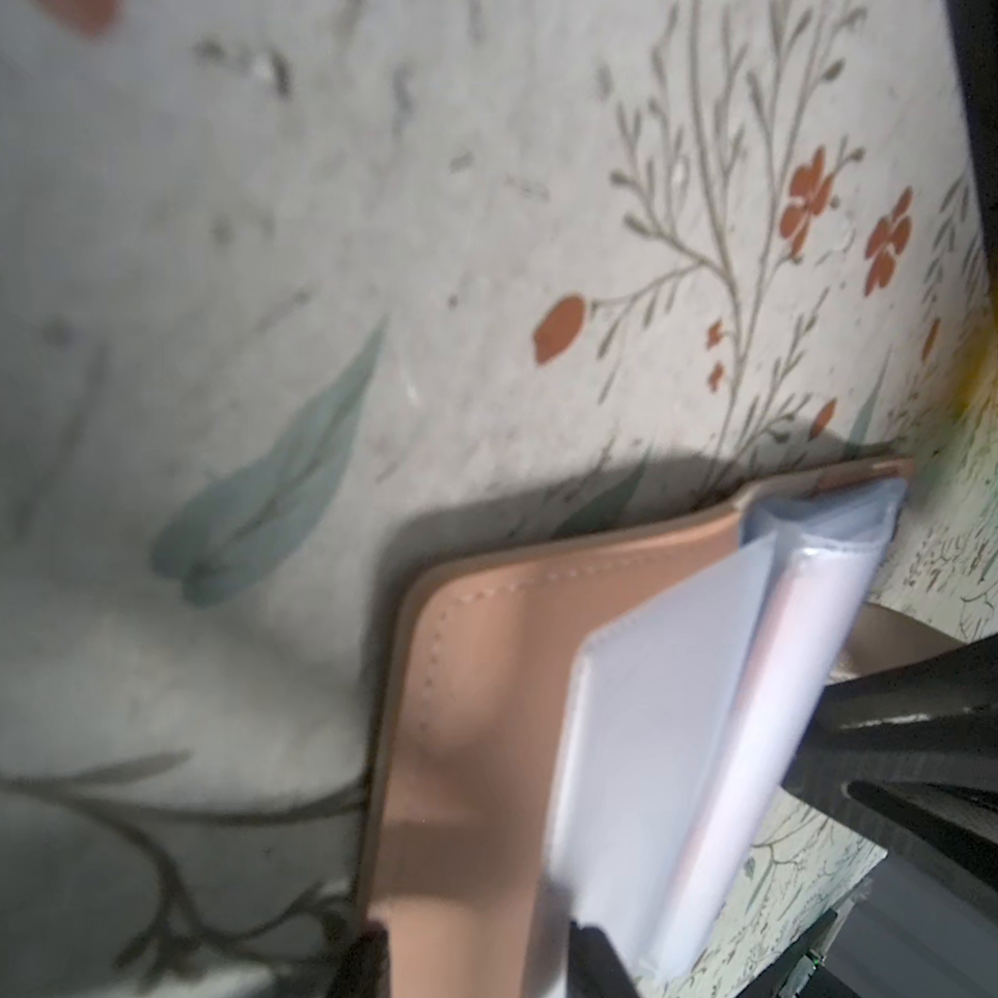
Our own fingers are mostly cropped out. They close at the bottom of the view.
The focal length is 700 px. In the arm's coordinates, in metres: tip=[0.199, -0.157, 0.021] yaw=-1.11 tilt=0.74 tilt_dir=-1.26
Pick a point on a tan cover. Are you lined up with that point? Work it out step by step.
Tan cover: at (459, 702)
Going straight down, the gripper lands at: (437, 941)
Gap right in the image ≈ 0.005 m
Gap up in the image ≈ 0.038 m
Image right, in the arm's axes = (cos(yaw), sin(yaw)) = (cos(-1.11), sin(-1.11)) = (0.445, -0.896)
Image up, in the arm's axes = (-sin(yaw), cos(yaw)) = (0.896, 0.445)
Move = gap right * image right + gap up * image up = 0.005 * (0.445, -0.896) + 0.038 * (0.896, 0.445) = (0.036, 0.012) m
Target = tip + move = (0.199, -0.157) + (0.036, 0.012) = (0.235, -0.145) m
Distance to move = sqrt(0.036^2 + 0.012^2) = 0.038 m
Lined up (within 0.02 m)? 0.038 >= 0.02, so no
